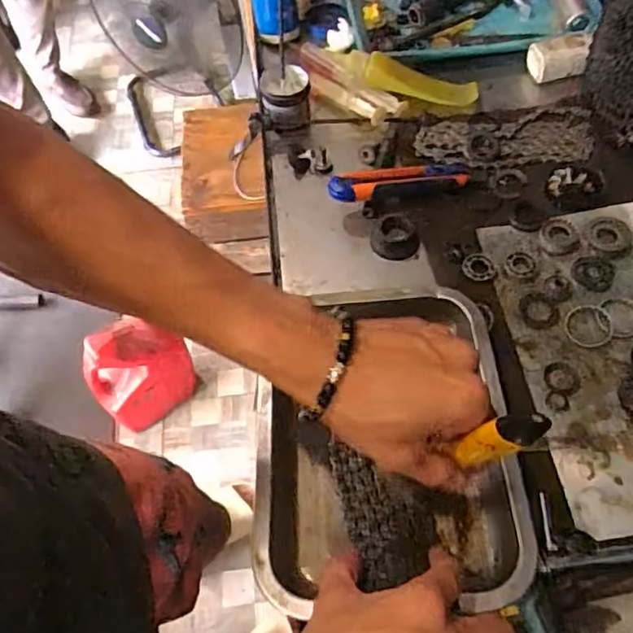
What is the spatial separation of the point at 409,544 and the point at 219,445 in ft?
3.531

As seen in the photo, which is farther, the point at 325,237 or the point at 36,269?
the point at 325,237

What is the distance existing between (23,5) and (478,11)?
167.5cm

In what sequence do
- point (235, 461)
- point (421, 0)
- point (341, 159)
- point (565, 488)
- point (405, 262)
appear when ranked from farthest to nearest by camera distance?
point (235, 461) → point (421, 0) → point (341, 159) → point (405, 262) → point (565, 488)

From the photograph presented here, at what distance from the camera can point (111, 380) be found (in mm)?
1328

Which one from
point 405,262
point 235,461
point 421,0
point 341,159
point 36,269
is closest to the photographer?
point 36,269

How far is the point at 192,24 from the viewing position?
186.0 cm

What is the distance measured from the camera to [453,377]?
0.325 metres

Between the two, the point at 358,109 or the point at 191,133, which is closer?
the point at 358,109

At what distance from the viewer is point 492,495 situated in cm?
45.7

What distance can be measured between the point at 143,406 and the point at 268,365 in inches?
46.52

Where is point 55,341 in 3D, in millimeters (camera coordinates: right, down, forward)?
(-715, 68, 1645)

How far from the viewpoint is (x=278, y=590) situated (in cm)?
39.3

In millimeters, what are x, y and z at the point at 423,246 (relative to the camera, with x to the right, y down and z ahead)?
(104, -68, 584)

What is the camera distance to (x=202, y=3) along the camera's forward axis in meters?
1.767

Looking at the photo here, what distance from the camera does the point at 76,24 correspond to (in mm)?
2388

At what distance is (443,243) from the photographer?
58.4 centimetres

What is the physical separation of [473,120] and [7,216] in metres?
0.516

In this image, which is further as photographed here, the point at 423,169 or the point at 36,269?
the point at 423,169

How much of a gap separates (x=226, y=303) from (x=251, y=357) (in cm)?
3.2

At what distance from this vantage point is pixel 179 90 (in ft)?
6.609

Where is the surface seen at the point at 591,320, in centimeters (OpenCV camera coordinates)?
(24.1, 0.4, 52.6)

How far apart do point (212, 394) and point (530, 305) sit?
1103 mm
